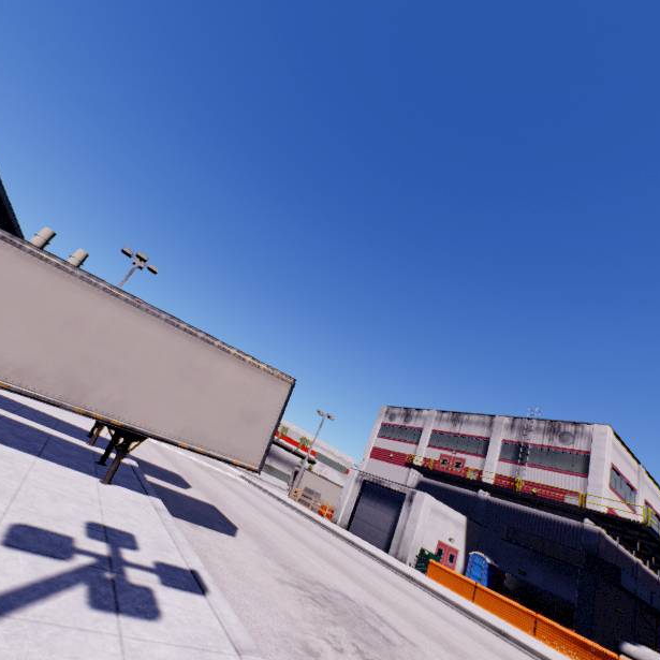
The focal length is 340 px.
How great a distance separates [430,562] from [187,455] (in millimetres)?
22865

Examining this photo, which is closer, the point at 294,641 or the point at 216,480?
the point at 294,641

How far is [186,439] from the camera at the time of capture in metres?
8.56

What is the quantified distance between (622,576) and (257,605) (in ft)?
91.6

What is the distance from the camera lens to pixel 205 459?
39348mm

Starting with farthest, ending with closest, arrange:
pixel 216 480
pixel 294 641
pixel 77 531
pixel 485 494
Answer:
pixel 485 494 > pixel 216 480 > pixel 294 641 > pixel 77 531

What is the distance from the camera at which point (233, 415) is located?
30.6 ft

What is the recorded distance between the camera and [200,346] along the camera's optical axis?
9.04 metres

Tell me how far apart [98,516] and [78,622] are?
3.11 metres

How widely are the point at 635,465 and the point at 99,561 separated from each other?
39.9 m

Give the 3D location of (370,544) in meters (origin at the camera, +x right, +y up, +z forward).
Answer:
(3.15, -16.79, 26.49)

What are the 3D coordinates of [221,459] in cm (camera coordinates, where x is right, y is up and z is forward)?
(-286, -344, 898)

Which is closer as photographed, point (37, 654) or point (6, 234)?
point (37, 654)

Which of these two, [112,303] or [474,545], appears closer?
[112,303]

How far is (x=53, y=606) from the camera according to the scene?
294 centimetres

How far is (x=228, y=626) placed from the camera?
3952 mm

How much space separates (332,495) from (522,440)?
1026 inches

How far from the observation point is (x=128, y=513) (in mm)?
6380

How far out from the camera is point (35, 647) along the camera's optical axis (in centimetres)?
244

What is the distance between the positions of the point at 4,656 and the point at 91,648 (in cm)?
61

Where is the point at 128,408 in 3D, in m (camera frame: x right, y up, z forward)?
(-4.69, -1.84, 7.93)

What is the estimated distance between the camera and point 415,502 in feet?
83.7

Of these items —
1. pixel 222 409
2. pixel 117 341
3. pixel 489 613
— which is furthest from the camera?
pixel 489 613
